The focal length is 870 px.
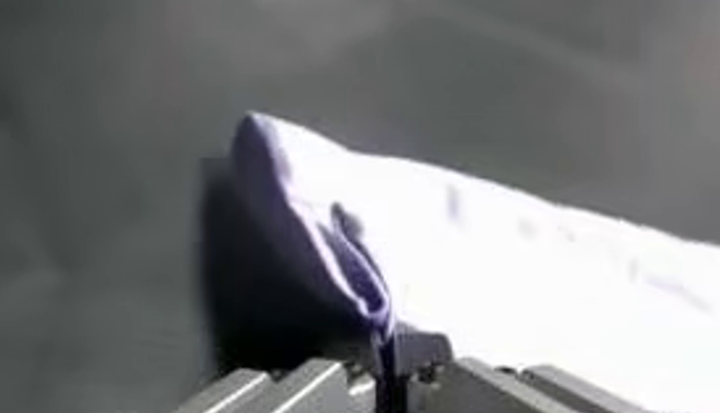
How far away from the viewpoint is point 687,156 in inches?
16.39

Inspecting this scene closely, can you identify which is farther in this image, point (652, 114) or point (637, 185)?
point (652, 114)

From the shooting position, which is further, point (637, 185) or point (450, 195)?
point (637, 185)

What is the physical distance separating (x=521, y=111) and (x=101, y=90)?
0.605 feet

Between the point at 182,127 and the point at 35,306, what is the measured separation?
79mm

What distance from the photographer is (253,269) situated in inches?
10.03

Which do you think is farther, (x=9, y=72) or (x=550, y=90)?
(x=550, y=90)

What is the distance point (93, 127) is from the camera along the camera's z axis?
249 millimetres

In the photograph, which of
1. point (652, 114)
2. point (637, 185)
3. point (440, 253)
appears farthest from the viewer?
point (652, 114)

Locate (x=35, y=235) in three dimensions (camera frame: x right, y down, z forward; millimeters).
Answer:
(-83, 7, 219)

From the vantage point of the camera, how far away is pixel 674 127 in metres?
0.426

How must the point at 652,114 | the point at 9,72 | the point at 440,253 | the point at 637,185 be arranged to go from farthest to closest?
1. the point at 652,114
2. the point at 637,185
3. the point at 440,253
4. the point at 9,72

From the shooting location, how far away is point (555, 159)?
0.359 metres

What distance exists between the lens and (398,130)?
1.048ft

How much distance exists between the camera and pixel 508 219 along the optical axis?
0.978 ft

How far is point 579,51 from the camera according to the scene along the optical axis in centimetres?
42.8

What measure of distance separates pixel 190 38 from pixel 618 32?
26.5 cm

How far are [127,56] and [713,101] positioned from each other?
0.330m

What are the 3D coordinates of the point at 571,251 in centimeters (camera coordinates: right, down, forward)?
(7.4, 1.5, 30.4)

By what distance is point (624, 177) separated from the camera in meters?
0.376

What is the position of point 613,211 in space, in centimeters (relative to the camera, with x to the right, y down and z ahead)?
(10.4, 0.2, 35.6)

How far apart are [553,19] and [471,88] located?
103 millimetres

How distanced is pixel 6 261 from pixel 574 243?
188mm
